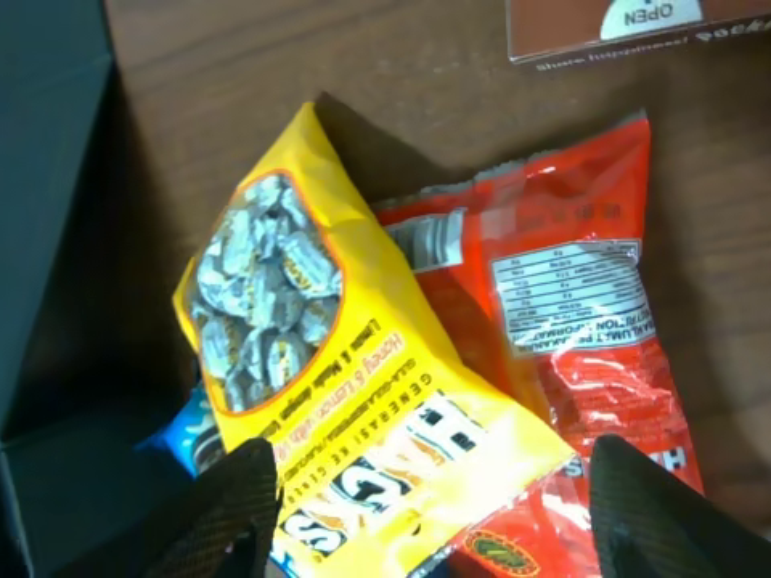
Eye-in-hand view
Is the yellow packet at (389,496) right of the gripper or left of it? Left.
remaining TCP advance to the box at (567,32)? 0.094 m.
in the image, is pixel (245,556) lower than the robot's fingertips Yes.
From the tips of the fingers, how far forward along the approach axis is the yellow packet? 0.063 m.
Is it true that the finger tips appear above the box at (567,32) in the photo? No.
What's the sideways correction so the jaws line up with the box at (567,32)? 0.040 m to the right.
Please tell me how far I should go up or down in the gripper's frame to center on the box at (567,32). 0.076 m up.
